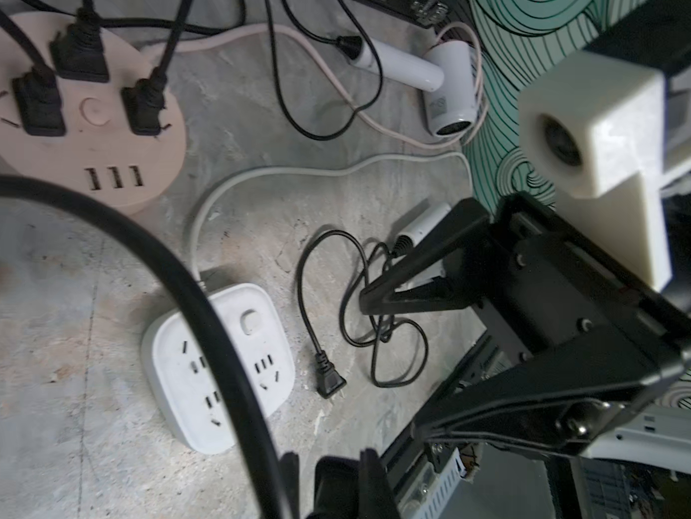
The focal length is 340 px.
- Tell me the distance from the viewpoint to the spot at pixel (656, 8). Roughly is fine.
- 0.10 meters
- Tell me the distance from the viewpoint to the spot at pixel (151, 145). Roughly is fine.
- 0.22 meters
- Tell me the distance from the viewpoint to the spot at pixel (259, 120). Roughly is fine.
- 0.32 meters
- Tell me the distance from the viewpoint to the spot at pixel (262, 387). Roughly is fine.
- 0.25 meters
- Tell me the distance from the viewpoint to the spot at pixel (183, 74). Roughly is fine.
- 0.27 meters
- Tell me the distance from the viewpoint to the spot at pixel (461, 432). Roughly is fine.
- 0.14 meters
